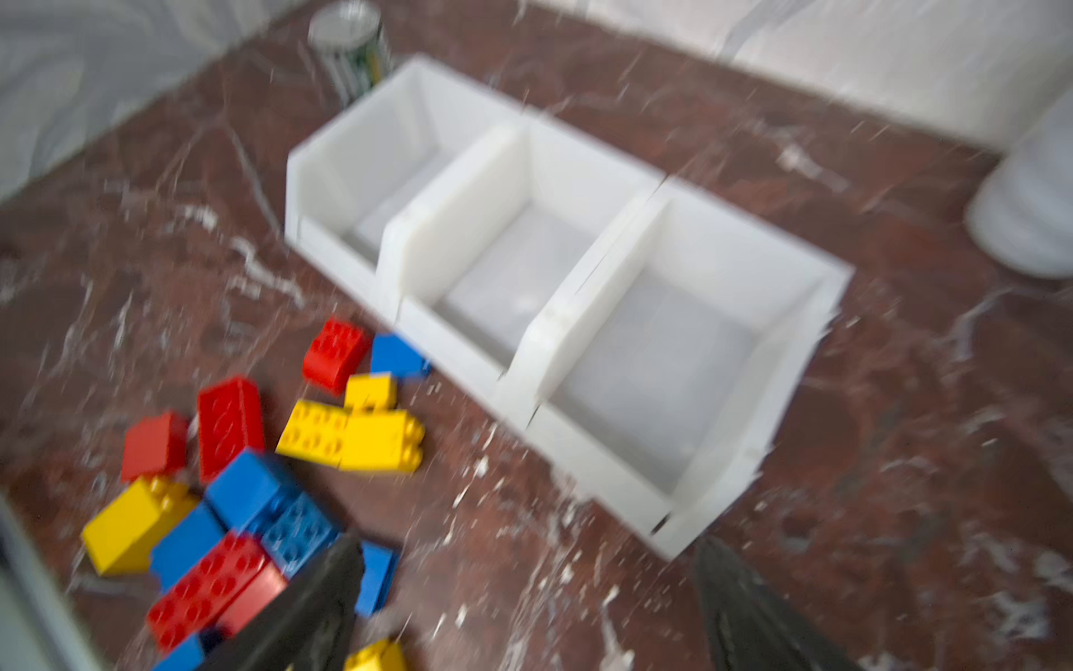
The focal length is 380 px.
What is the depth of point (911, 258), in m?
0.313
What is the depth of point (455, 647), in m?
0.224
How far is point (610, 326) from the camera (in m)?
0.299
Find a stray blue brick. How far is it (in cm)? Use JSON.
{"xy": [397, 359], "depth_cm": 28.6}
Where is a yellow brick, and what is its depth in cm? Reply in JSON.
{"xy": [139, 518], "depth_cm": 23.5}
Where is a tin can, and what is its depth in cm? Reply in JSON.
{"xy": [348, 40], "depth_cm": 39.1}
